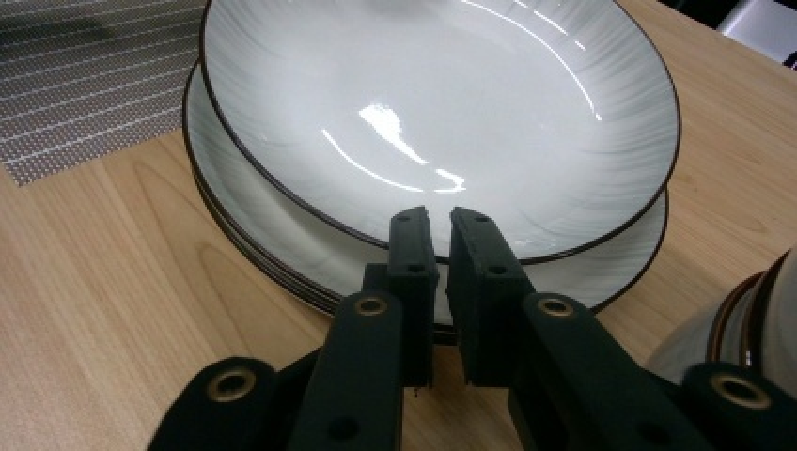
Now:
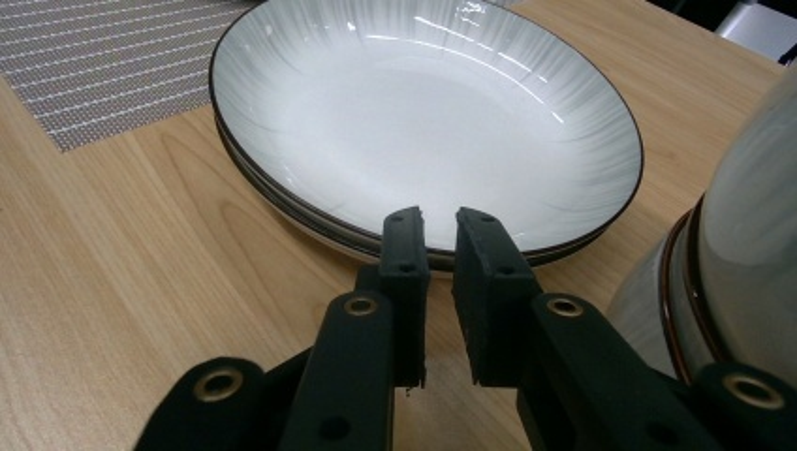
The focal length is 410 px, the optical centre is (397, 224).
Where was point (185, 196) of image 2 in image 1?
[158, 237]
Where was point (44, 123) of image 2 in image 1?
[0, 150]
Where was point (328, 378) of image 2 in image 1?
on the gripper
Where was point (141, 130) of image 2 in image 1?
[112, 158]
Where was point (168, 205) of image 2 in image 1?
[139, 249]
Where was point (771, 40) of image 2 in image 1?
[774, 37]
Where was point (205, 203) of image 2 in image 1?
[182, 246]
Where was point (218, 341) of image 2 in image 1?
hidden
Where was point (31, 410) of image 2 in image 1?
out of view
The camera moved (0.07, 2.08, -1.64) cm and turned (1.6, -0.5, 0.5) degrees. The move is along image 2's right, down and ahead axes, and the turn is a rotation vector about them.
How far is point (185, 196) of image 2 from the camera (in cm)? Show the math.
In image 1: (158, 237)
Lens distortion: small
Corrected for the turn = (158, 237) rotated by (-1.6, 0.5, -0.5) degrees = (163, 250)
Parallax in y = 250 - 196 = 54 px
Pixels from centre = 250 - 224 = 26 px
Depth = (focal length × move down - pixels from centre × move ahead) / parallax = (410 × 2.08 - 26 × (-1.64)) / 54 = (852.8 - (-42.64)) / 54 = 895.44 / 54 = 16.6 cm
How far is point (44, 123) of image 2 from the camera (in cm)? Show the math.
In image 1: (0, 150)
Lens distortion: small
Corrected for the turn = (0, 150) rotated by (-1.6, 0.5, -0.5) degrees = (8, 166)
Parallax in y = 166 - 123 = 43 px
Pixels from centre = 166 - 224 = -58 px
Depth = (focal length × move down - pixels from centre × move ahead) / parallax = (410 × 2.08 - (-58) × (-1.64)) / 43 = (852.8 - 95.12) / 43 = 757.68 / 43 = 17.6 cm
